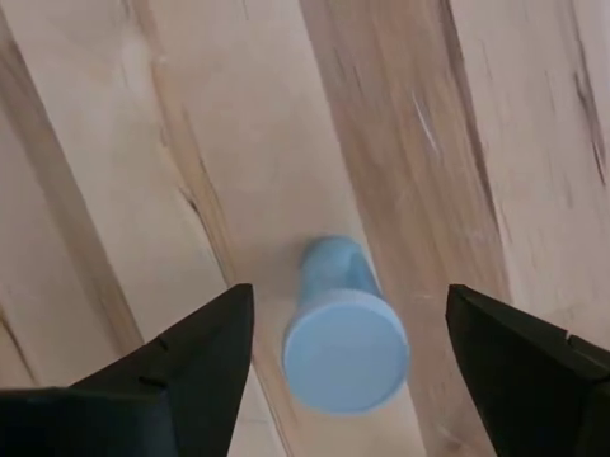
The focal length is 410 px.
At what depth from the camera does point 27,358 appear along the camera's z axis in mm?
152

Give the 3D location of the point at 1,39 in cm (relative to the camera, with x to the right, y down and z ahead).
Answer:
(-9.4, -5.9, 12.9)

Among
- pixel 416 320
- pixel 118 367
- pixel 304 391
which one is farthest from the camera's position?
pixel 416 320

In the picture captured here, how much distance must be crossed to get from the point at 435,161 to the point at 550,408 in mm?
85

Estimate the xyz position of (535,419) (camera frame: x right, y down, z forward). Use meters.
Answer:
(0.040, 0.033, 0.069)

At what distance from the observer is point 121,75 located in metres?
0.130

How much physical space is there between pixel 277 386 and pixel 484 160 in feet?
0.352

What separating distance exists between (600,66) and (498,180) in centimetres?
4.6

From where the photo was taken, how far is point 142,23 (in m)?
0.127

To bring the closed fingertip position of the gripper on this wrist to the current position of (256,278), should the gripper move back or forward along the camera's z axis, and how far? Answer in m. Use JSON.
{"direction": "forward", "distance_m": 0.034}

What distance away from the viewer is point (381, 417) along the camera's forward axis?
0.501 feet

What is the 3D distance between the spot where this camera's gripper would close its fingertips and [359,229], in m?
0.035

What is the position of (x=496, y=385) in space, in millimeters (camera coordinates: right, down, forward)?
(39, 32, 81)

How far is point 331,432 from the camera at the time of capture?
0.154 metres

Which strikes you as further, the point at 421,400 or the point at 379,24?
the point at 421,400

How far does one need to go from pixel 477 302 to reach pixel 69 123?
13.2 centimetres

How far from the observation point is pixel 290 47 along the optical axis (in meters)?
0.127

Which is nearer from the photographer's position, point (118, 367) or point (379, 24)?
point (118, 367)

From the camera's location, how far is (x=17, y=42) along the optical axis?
129mm

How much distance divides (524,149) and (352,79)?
0.197ft

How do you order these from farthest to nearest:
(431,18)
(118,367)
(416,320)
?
(416,320), (431,18), (118,367)

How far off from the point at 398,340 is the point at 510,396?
23mm

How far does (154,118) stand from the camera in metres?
0.133

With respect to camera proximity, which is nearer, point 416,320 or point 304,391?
point 304,391

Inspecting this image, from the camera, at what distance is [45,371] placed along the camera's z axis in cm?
15.3

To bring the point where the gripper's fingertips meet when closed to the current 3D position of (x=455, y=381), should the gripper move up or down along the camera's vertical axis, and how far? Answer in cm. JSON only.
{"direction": "down", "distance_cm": 3.8}

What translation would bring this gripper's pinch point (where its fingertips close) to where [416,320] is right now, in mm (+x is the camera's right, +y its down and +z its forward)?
(25, 14, 35)
